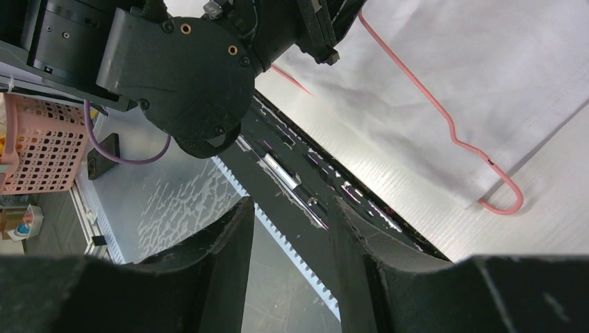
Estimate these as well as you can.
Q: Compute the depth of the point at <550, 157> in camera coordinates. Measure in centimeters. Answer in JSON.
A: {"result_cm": 24.2}
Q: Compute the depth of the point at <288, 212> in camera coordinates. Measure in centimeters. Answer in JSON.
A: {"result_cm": 39.3}
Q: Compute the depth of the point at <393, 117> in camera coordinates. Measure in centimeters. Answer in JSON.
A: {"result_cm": 32.1}
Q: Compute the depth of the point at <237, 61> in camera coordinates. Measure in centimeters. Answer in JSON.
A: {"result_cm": 14.2}
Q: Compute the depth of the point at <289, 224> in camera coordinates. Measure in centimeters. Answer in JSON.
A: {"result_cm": 38.9}
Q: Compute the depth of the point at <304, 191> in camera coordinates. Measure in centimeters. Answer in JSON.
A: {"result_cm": 38.3}
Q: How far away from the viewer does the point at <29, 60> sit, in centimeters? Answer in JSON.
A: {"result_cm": 17.2}
